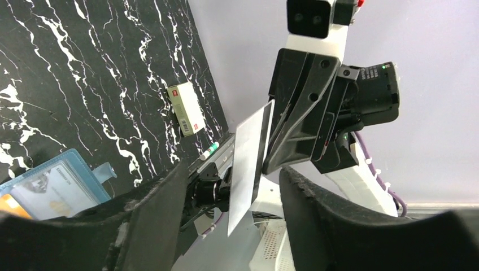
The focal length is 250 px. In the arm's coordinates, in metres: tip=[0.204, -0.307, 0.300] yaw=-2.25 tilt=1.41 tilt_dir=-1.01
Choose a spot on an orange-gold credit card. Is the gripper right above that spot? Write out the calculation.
Orange-gold credit card: pixel (12, 206)
Going straight down, the gripper lands at: (9, 189)
Error right in the picture ~ 0.007 m
Error up in the picture ~ -0.017 m
Picture right, in the arm's axes = (cos(yaw), sin(yaw)) = (cos(-2.25), sin(-2.25)) = (-0.628, -0.778)
Picture up, in the arm's axes = (-sin(yaw), cos(yaw)) = (0.778, -0.628)
Move = error right * picture right + error up * picture up = 0.007 * (-0.628, -0.778) + (-0.017) * (0.778, -0.628) = (-0.018, 0.005) m
Target = tip + move = (0.204, -0.307) + (-0.018, 0.005) = (0.186, -0.302) m
Distance to move = sqrt((-0.018)**2 + 0.005**2) = 0.019 m
Lined up (within 0.02 m)? 0.019 < 0.02, so yes
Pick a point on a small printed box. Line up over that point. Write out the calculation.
Small printed box: pixel (182, 94)
Going straight down, the gripper lands at: (9, 189)
Error right in the picture ~ 0.241 m
Error up in the picture ~ 0.227 m
Picture right, in the arm's axes = (cos(yaw), sin(yaw)) = (cos(-2.25), sin(-2.25)) = (-0.628, -0.778)
Picture up, in the arm's axes = (-sin(yaw), cos(yaw)) = (0.778, -0.628)
Move = error right * picture right + error up * picture up = 0.241 * (-0.628, -0.778) + 0.227 * (0.778, -0.628) = (0.025, -0.330) m
Target = tip + move = (0.204, -0.307) + (0.025, -0.330) = (0.229, -0.637) m
Distance to move = sqrt(0.025**2 + (-0.330)**2) = 0.331 m
Lined up before moving (within 0.02 m)? 0.331 >= 0.02, so no
